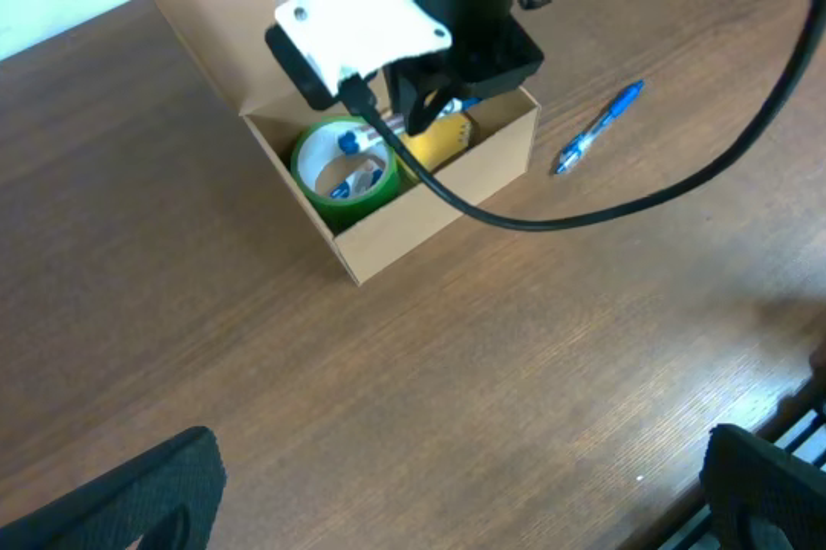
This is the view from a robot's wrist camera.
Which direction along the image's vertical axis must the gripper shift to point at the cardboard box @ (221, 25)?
up

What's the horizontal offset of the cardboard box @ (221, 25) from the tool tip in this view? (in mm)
left by 194mm

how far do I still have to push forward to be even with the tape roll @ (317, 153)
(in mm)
384mm

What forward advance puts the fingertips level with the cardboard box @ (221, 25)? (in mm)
361mm

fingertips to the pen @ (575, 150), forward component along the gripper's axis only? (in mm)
410mm

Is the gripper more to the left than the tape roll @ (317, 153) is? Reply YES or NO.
NO

